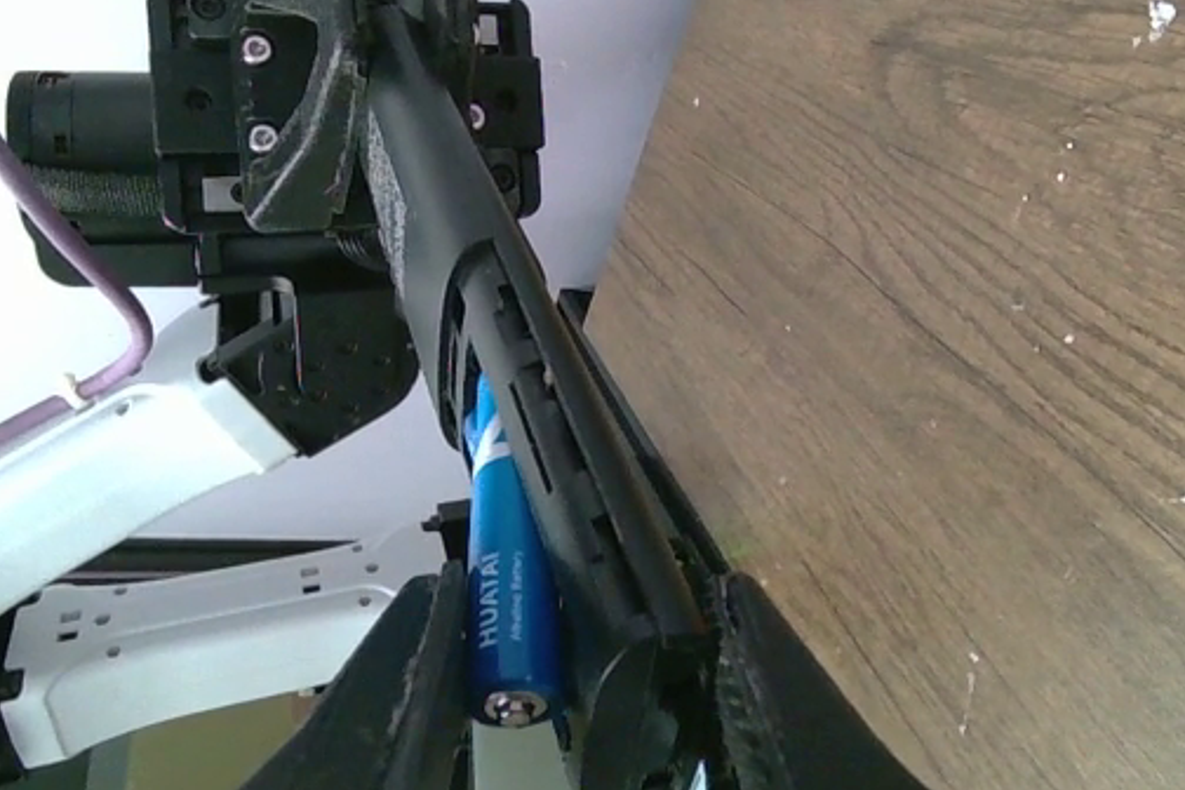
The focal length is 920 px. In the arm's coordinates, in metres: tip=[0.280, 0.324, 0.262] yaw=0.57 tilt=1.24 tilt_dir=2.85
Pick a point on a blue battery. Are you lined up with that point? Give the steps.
Blue battery: pixel (513, 603)
Going straight down, the gripper lands at: (626, 627)
Error right in the picture: about 0.005 m (measured parallel to the ground, though from here the point appears left of the landing spot)
Error up in the picture: about 0.002 m
Picture right, in the arm's axes = (cos(yaw), sin(yaw)) = (cos(0.57), sin(0.57)) = (0.842, 0.540)
Picture up, in the arm's axes = (-sin(yaw), cos(yaw)) = (-0.540, 0.842)
Move = error right * picture right + error up * picture up = 0.005 * (0.842, 0.540) + 0.002 * (-0.540, 0.842) = (0.003, 0.004) m
Goal = tip + move = (0.280, 0.324) + (0.003, 0.004) = (0.283, 0.328) m
Length of the move = sqrt(0.003^2 + 0.004^2) = 0.005 m
Lined up (within 0.02 m)? 0.005 < 0.02, so yes
